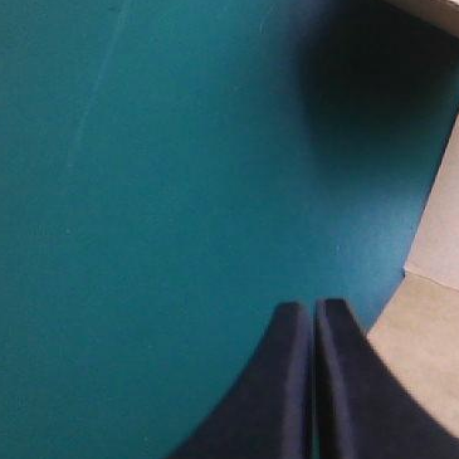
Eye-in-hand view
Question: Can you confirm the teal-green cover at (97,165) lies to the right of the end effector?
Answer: no

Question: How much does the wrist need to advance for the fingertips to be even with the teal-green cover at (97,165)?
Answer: 14.4 cm

